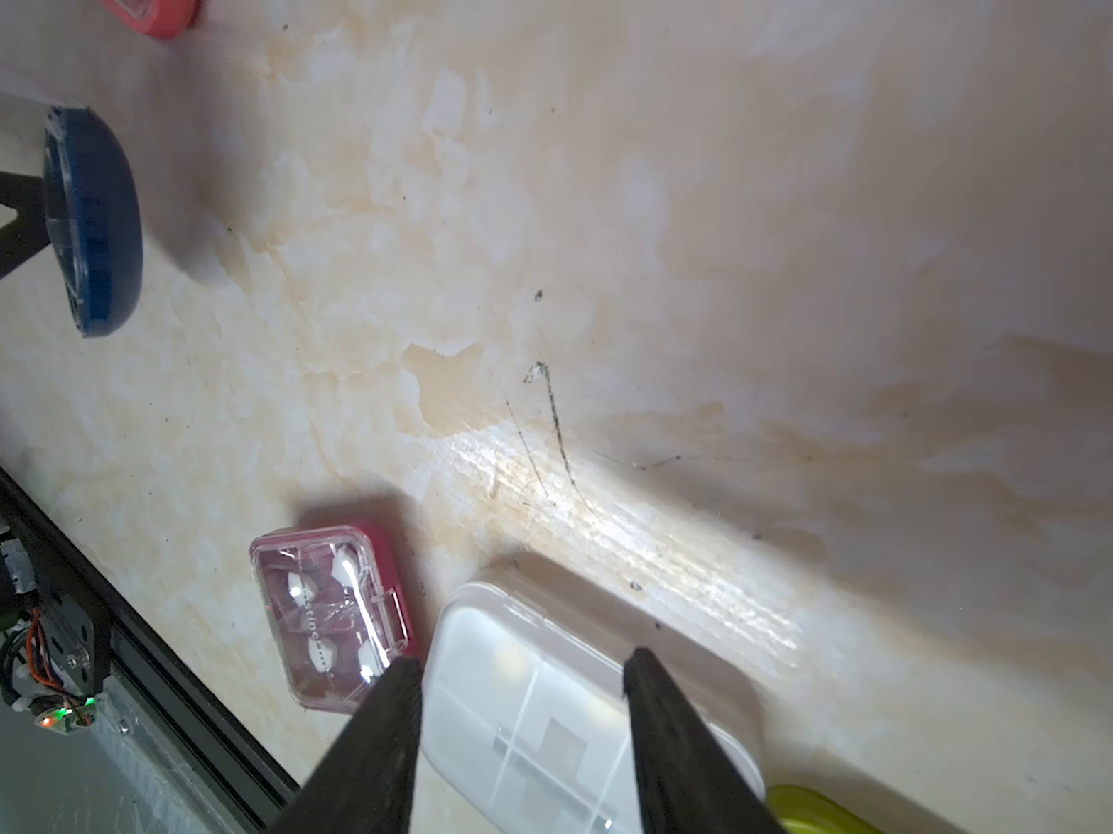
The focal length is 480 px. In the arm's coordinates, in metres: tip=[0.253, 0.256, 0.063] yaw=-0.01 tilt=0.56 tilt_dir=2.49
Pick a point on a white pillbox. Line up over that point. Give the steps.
White pillbox: pixel (522, 744)
Going straight down, the gripper lands at: (611, 571)
Gap right in the image ≈ -0.021 m
Gap up in the image ≈ -0.048 m
Image right, in the arm's axes = (cos(yaw), sin(yaw)) = (cos(-0.01), sin(-0.01)) = (1.000, -0.010)
Image up, in the arm's axes = (-sin(yaw), cos(yaw)) = (0.010, 1.000)
Move = gap right * image right + gap up * image up = -0.021 * (1.000, -0.010) + (-0.048) * (0.010, 1.000) = (-0.021, -0.048) m
Goal = tip + move = (0.253, 0.256) + (-0.021, -0.048) = (0.232, 0.208) m
Length of the move = sqrt((-0.021)^2 + (-0.048)^2) = 0.052 m
Already lined up (within 0.02 m)? 0.052 >= 0.02, so no
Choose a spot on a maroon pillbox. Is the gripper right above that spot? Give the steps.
Maroon pillbox: pixel (330, 612)
Going straight down, the gripper lands at: (611, 571)
Gap right in the image ≈ -0.101 m
Gap up in the image ≈ -0.030 m
Image right, in the arm's axes = (cos(yaw), sin(yaw)) = (cos(-0.01), sin(-0.01)) = (1.000, -0.010)
Image up, in the arm's axes = (-sin(yaw), cos(yaw)) = (0.010, 1.000)
Move = gap right * image right + gap up * image up = -0.101 * (1.000, -0.010) + (-0.030) * (0.010, 1.000) = (-0.101, -0.029) m
Goal = tip + move = (0.253, 0.256) + (-0.101, -0.029) = (0.152, 0.227) m
Length of the move = sqrt((-0.101)^2 + (-0.029)^2) = 0.105 m
Lined up (within 0.02 m)? 0.105 >= 0.02, so no
